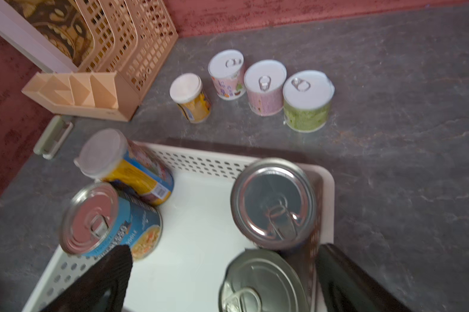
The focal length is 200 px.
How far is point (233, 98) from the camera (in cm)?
43.7
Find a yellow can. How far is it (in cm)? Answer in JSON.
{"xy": [113, 160], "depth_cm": 25.1}
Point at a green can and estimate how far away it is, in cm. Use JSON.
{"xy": [308, 88], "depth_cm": 32.2}
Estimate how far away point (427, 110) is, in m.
0.31
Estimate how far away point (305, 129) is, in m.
0.35
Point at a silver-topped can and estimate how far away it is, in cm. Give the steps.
Pixel: (272, 200)
Edge pixels: (231, 210), (315, 198)
Size in pixels = √((315 − 231)² + (210 − 198)²) = 85 px
Physical size ≈ 8.4 cm
Depth = focal length × physical size / size in pixels = 200 × 8.4 / 85 = 19.8 cm
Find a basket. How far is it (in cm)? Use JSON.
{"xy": [137, 8], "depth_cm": 49.7}
